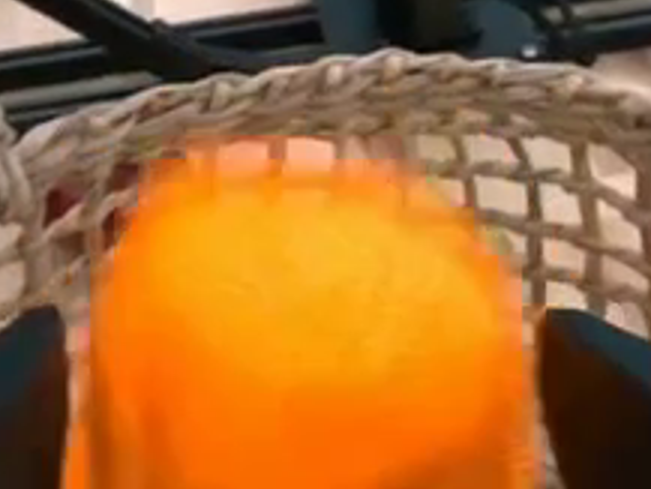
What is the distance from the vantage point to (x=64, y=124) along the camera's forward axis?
289mm

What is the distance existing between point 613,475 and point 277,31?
0.54 m

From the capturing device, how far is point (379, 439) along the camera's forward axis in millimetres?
101

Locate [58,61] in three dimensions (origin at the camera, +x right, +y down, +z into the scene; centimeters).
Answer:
(-16.3, -11.1, 57.5)

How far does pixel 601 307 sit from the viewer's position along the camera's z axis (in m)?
0.37

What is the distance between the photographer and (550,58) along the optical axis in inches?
24.26

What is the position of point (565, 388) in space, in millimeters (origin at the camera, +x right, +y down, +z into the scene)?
(24, 15, 104)

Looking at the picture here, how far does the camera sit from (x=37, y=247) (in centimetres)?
30.3

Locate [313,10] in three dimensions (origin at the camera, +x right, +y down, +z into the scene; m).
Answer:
(-0.009, -0.152, 0.626)

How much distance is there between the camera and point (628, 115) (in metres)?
0.30

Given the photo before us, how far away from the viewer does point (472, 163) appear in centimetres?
34.9

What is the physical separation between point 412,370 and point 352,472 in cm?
1.2

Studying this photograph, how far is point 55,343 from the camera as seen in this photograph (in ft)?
0.31

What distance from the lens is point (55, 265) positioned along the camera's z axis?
0.32m
